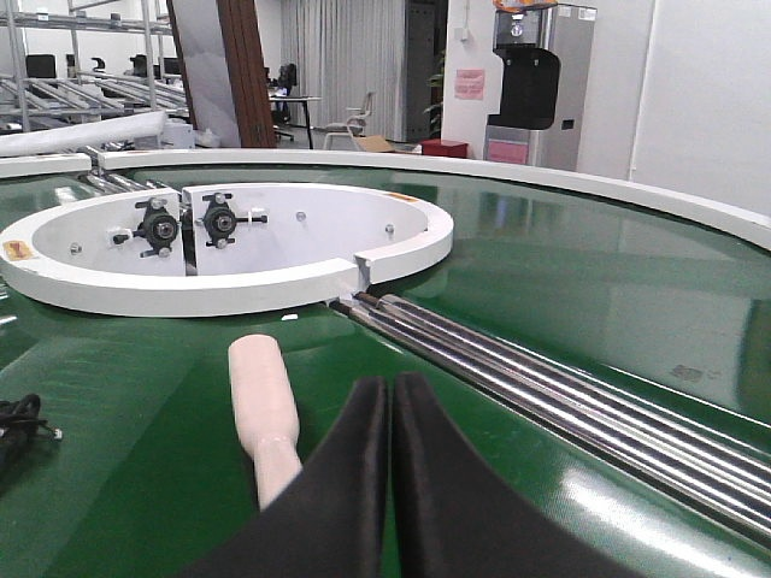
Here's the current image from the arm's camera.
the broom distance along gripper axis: 216 mm
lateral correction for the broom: Left
